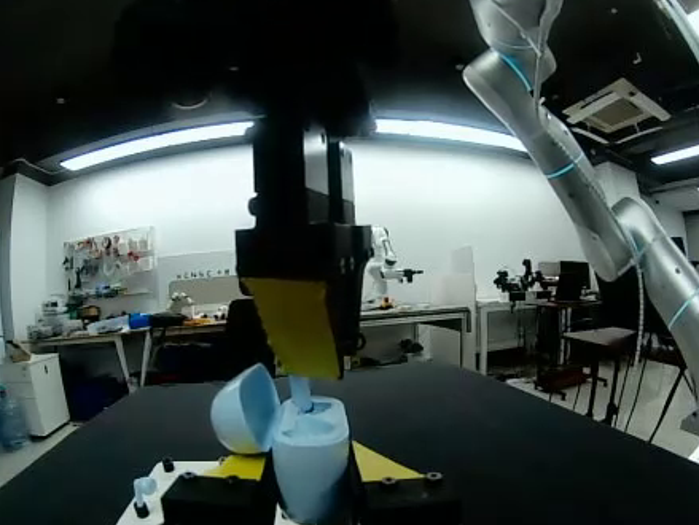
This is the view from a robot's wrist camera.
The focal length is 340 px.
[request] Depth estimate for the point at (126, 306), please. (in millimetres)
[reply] ~2748 millimetres
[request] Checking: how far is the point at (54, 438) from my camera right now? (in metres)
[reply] ~1.508 metres
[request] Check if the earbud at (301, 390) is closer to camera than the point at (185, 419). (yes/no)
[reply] yes
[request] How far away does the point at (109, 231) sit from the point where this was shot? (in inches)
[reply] ~111.2 inches
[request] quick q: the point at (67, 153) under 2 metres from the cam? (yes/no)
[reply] no
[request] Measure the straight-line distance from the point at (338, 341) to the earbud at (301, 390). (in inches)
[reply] ~1.1 inches
